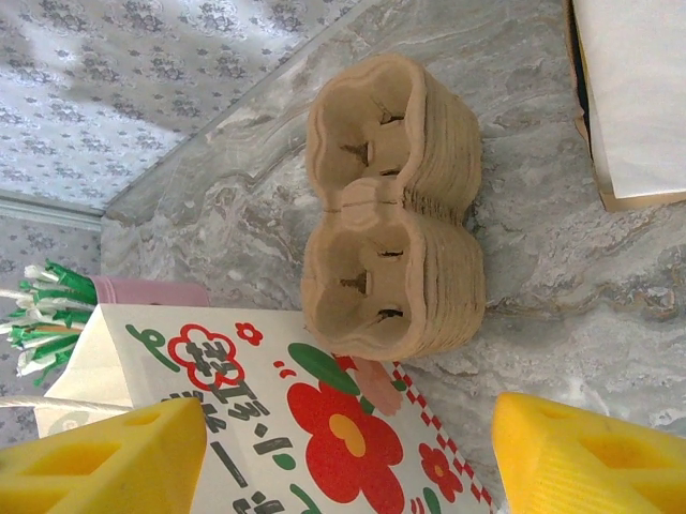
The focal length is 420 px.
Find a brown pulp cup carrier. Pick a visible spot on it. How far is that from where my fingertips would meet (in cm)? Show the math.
Where the fingertips would meet: pixel (349, 415), depth ≈ 9.3 cm
Brown pulp cup carrier: pixel (393, 289), depth ≈ 32.0 cm
Forward = object depth - fingertip depth = 32.0 - 9.3 = 22.7 cm
Right of the fingertips ≈ 3.7 cm
Down from the fingertips ≈ -1.1 cm
Total distance = √(forward² + right² + down²) = √(22.7² + 3.7² + (-1.1)²) = 23.0 cm
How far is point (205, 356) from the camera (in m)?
0.255
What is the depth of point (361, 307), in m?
0.335
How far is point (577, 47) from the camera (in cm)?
31.1
